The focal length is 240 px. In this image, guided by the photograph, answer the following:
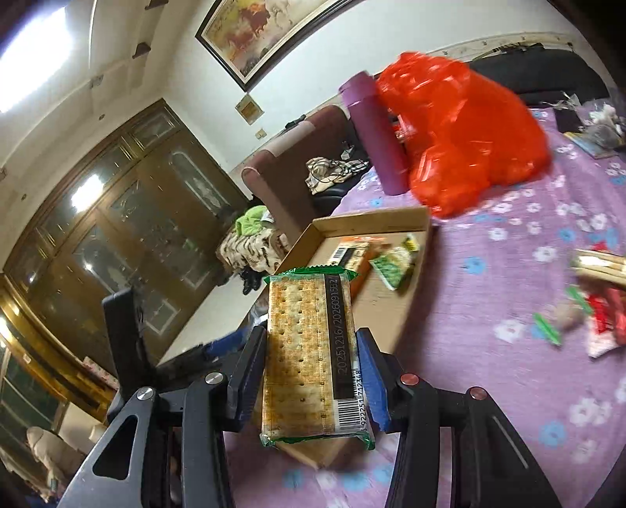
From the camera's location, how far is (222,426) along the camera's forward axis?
6.3 cm

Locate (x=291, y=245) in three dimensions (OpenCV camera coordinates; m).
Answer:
(-0.124, -0.165, 1.667)

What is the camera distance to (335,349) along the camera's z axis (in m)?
0.110

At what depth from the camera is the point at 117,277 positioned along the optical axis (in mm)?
2194

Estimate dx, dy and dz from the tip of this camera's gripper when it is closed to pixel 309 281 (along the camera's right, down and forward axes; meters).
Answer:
(-0.001, -0.030, 0.008)

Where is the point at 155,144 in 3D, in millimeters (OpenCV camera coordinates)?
(-2029, -1658, 2376)

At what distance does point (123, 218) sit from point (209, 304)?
154.1 cm

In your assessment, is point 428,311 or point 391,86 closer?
point 428,311

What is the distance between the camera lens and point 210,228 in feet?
9.912

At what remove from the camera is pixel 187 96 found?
2176 mm

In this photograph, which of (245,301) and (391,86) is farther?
(245,301)

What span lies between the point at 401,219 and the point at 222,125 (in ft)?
9.713

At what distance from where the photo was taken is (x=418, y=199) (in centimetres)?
32.0

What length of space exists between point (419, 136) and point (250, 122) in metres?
2.446

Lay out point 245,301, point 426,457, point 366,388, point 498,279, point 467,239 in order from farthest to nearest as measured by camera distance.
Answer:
point 245,301 > point 467,239 > point 498,279 > point 366,388 > point 426,457

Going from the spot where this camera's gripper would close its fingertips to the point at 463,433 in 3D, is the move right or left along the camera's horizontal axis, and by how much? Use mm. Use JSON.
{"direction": "right", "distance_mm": 48}

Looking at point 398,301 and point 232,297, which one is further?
point 232,297

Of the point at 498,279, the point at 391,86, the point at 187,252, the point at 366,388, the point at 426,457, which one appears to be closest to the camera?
the point at 426,457

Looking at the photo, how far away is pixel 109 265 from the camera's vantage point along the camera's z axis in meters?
2.119

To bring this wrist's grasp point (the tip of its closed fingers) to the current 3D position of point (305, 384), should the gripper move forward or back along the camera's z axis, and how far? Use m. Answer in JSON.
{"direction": "back", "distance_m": 0.030}

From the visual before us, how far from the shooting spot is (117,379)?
0.119m

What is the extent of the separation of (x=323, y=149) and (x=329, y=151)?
5.0 centimetres

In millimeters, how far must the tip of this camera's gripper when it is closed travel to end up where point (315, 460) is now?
105

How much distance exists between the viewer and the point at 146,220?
2409 millimetres

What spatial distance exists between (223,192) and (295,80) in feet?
6.455

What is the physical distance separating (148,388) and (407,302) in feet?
0.645

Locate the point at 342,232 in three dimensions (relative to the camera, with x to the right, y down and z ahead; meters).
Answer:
(0.055, -0.060, 0.386)
